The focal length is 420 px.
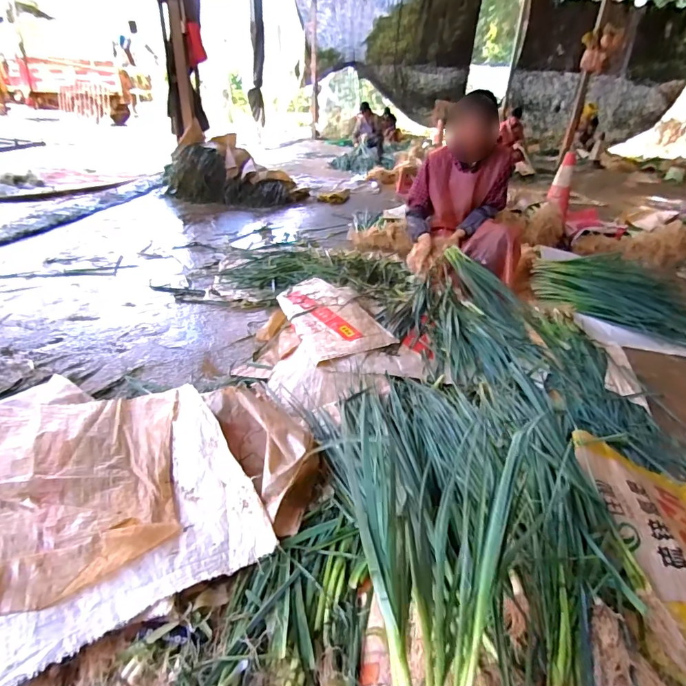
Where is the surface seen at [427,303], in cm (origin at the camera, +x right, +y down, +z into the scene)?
(35.0, -16.4, 175.3)

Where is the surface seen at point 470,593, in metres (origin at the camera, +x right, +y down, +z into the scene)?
(0.141, 0.277, 0.467)

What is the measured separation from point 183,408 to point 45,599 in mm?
461

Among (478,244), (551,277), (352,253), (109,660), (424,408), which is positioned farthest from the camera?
(352,253)

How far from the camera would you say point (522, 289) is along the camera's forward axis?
2065 mm

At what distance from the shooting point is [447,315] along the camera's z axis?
1635mm

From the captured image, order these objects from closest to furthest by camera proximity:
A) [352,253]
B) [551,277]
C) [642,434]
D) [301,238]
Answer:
1. [642,434]
2. [551,277]
3. [352,253]
4. [301,238]

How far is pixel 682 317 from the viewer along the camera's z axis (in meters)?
1.909

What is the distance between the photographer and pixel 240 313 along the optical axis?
6.216 ft

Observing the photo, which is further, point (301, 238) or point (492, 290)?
point (301, 238)

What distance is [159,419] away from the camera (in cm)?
102.3

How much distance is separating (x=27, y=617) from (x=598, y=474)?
114.2 cm

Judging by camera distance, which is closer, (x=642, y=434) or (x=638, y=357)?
(x=642, y=434)

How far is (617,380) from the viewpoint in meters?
1.479

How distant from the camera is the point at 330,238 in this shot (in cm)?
288.0

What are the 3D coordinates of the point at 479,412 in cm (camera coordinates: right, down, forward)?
(36.7, 18.8, 113.3)

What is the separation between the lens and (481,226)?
1.934 m

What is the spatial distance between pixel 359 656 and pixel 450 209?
5.867 ft

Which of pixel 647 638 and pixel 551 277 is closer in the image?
pixel 647 638

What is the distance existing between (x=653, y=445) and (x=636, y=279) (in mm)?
1086

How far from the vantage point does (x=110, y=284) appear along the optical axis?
83.53 inches

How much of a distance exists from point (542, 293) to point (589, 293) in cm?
22.0

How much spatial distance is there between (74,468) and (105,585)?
282 millimetres
